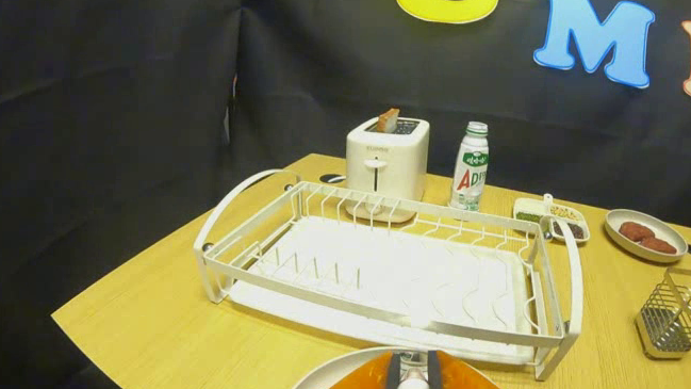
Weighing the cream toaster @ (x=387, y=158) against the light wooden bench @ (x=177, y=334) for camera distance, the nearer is the light wooden bench.
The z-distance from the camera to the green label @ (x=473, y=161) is 308 millimetres.
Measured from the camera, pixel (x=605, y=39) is 353 millimetres away.
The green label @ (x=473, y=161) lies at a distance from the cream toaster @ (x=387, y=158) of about 86 millimetres.
